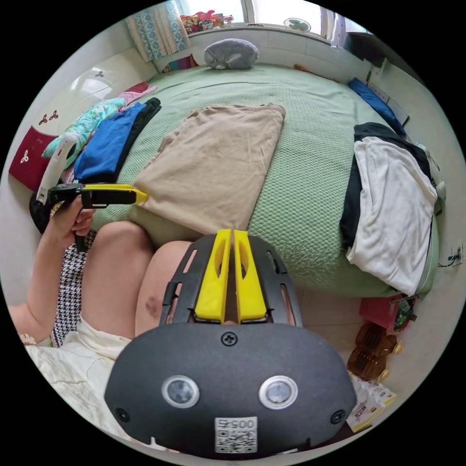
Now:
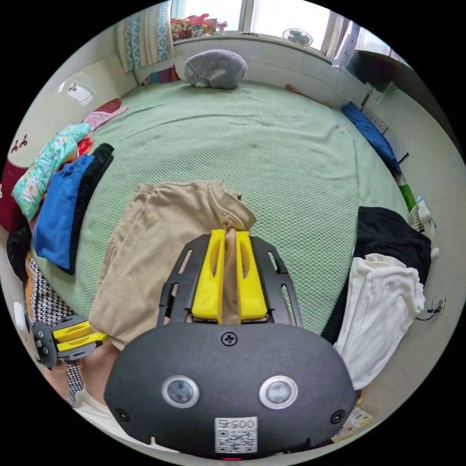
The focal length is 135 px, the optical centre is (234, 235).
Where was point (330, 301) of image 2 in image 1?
[346, 171]
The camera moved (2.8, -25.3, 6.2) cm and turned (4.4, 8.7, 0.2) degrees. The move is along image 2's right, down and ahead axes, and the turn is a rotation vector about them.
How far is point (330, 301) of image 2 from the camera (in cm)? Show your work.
In image 1: (346, 171)
Lens distortion: too large to triangulate
Estimated depth ≈ 20.5 cm
